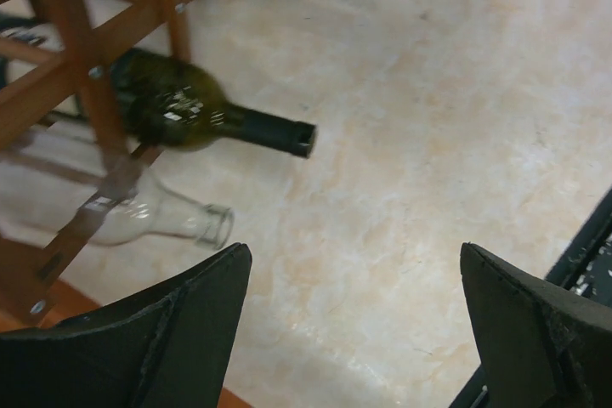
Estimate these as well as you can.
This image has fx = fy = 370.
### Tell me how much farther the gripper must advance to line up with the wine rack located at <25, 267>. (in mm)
Looks like 27 millimetres.

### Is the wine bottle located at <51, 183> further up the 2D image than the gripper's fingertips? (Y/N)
Y.

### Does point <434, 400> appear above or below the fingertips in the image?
Point <434, 400> appears below the fingertips in the image.

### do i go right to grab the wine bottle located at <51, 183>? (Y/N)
N

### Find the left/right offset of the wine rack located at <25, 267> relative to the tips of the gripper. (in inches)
That's 7.6 inches to the left.

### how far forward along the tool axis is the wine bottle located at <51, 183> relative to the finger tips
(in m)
It's 0.079 metres.

